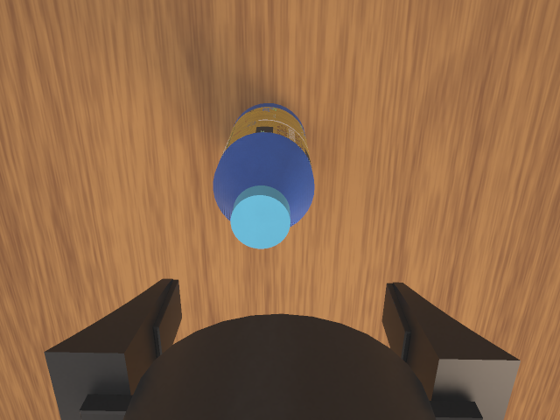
From where the picture was taken, the bottle at <264, 175> is about 24cm away.
In camera coordinates, point <122, 43> has a depth of 33cm.
The direct distance between the bottle at <264, 175> and point <23, 80> works out to 23cm.
In camera coordinates, point <548, 73> has a depth of 34cm.
The z-distance from the camera to point <403, 262> is 41cm.
